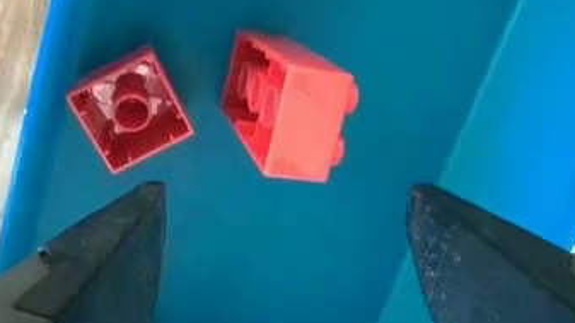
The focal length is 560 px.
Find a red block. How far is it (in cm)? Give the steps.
Position in the image: (123, 101)
Endpoints: (106, 66), (151, 154)
Span in the image = √((151 − 106)² + (154 − 66)²) = 99 px
Physical span ≈ 3.3 cm
Depth = focal length × physical span / span in the image = 560 × 3.3 / 99 = 18.7 cm
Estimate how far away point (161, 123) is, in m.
0.19
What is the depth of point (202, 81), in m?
0.21
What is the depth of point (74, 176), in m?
0.21
